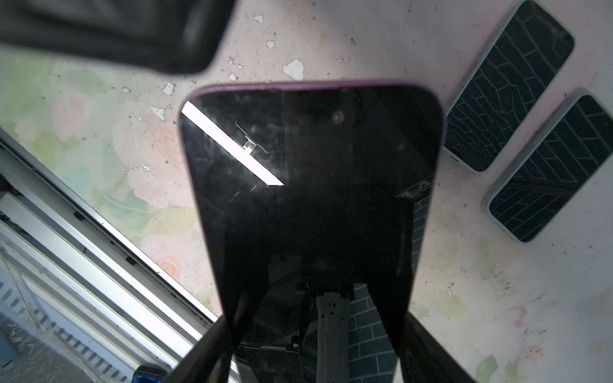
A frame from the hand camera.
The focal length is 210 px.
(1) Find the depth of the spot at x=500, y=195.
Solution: 24.1cm
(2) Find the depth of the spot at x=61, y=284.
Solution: 24.0cm
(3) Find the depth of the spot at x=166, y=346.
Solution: 26.1cm
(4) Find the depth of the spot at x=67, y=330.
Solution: 24.8cm
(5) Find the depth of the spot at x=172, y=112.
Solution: 21.8cm
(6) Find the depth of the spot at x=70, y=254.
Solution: 23.7cm
